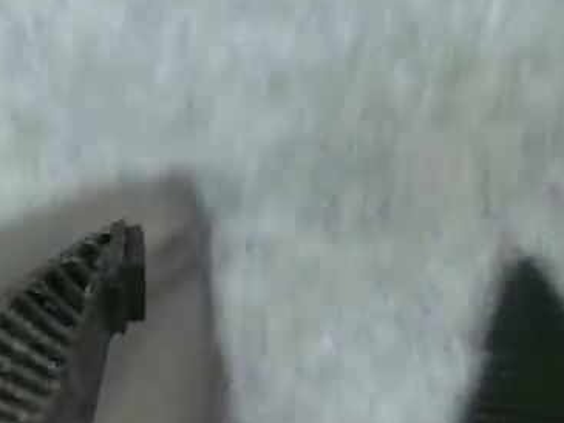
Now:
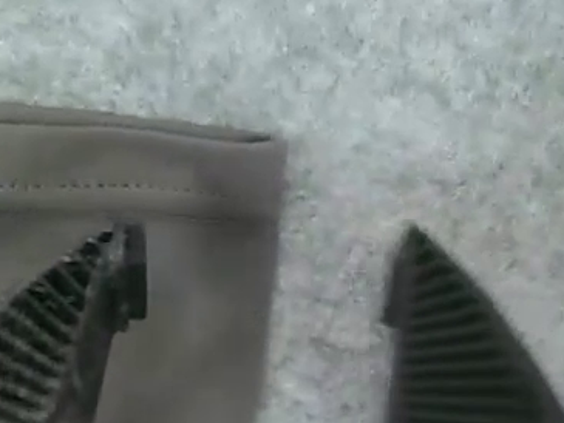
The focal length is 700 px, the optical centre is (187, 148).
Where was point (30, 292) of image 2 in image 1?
on the gripper
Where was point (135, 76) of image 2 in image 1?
[20, 72]
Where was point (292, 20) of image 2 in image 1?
out of view
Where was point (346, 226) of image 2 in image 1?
[238, 136]
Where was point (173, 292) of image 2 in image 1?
hidden
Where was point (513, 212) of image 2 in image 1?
[382, 75]
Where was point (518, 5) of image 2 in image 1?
out of view
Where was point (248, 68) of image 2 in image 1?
[108, 33]
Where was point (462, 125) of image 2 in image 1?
[308, 16]
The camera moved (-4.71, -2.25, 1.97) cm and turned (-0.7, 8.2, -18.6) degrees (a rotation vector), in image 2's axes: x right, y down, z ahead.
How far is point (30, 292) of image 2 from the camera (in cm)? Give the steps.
Same point in image 1: it moves with the camera, so can't triangulate
Depth by eye ≈ 10.7 cm
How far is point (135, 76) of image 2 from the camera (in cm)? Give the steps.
Same point in image 1: (20, 72)
Lens distortion: small
With the camera's turn undone = (20, 72) rotated by (0.7, -8.2, 18.6) degrees = (-52, -8)
Disparity in x = -52 − 135 = -187 px
Pixels from centre = -52 − 187 = -239 px
Depth = (focal length × move right − pixels from centre × move ahead) ÷ disparity = (700 × (-4.71) − (-239) × 1.97) ÷ (-187) = (-3297 − (-470.83)) ÷ (-187) = -2826.17 ÷ (-187) = 15.1 cm
